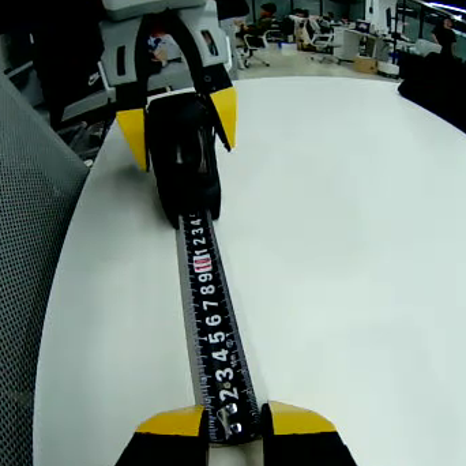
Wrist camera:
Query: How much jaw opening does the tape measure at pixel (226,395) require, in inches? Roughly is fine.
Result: 1 in
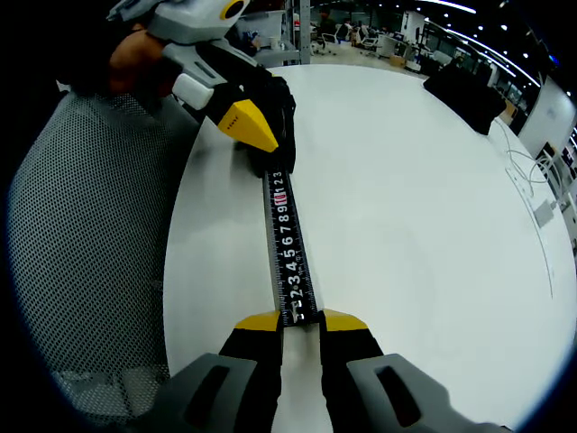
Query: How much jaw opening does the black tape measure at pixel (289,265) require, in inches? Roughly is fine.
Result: 1 in
